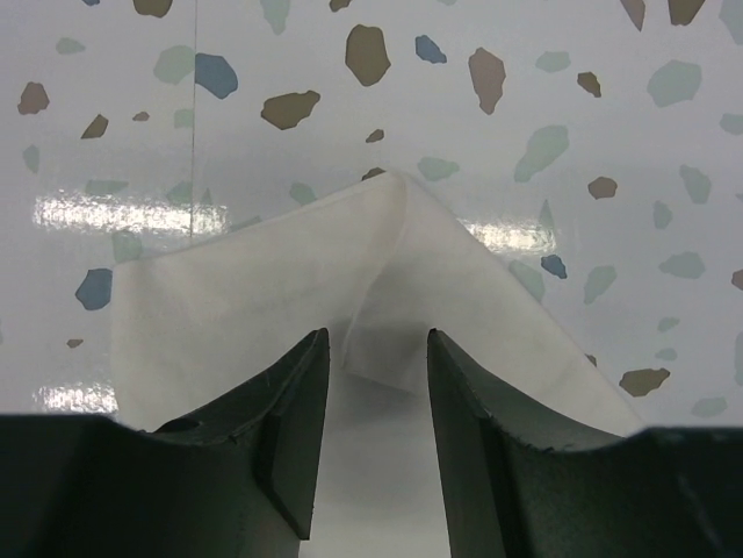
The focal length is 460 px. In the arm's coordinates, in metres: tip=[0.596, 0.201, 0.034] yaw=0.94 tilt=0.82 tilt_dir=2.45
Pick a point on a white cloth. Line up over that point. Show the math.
White cloth: pixel (373, 264)
Spot straight below the gripper: (374, 335)
Offset right in the image ≈ -0.001 m
Offset up in the image ≈ 0.025 m
Image right, in the arm's axes = (cos(yaw), sin(yaw)) = (cos(0.94), sin(0.94)) = (0.590, 0.808)
Image up, in the arm's axes = (-sin(yaw), cos(yaw)) = (-0.808, 0.590)
Move = offset right × image right + offset up × image up = -0.001 × (0.590, 0.808) + 0.025 × (-0.808, 0.590) = (-0.021, 0.014) m
New position = tip + move = (0.596, 0.201) + (-0.021, 0.014) = (0.575, 0.215) m
Length of the move = √((-0.021)² + 0.014²) = 0.025 m
Lined up to begin with (within 0.02 m)? 0.025 ≥ 0.02, so no
